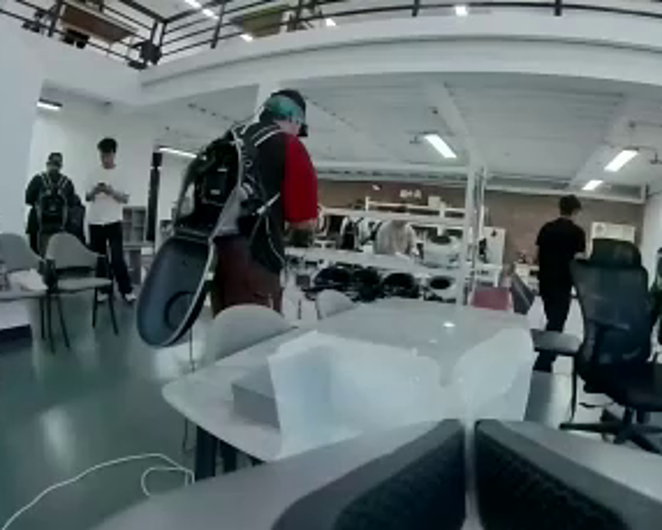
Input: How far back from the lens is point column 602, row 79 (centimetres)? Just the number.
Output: 180.4
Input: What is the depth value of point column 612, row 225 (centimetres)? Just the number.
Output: 452.5
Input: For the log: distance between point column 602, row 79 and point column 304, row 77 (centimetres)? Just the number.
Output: 255.4
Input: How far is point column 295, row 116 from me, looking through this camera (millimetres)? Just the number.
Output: 1636
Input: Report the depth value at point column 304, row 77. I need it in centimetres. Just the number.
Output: 310.0
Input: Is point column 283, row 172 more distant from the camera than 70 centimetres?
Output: Yes.
